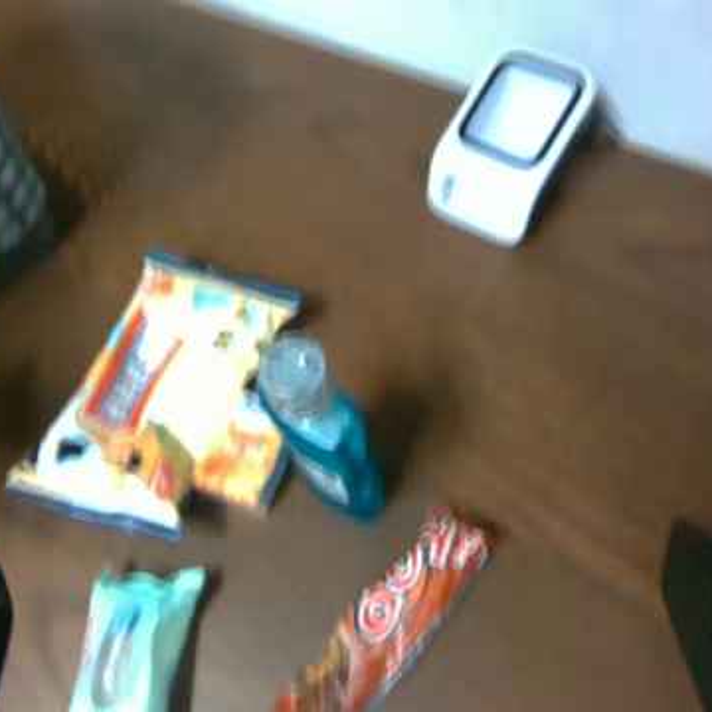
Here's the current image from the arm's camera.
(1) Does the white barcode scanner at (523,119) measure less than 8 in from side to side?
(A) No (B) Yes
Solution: B
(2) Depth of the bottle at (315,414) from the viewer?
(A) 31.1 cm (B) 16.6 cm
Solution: A
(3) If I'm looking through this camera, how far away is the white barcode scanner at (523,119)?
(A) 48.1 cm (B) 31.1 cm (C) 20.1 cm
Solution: A
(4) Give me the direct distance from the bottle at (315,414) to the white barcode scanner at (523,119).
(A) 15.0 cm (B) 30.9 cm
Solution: B
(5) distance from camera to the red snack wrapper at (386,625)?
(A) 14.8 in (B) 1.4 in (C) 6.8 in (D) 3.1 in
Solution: A
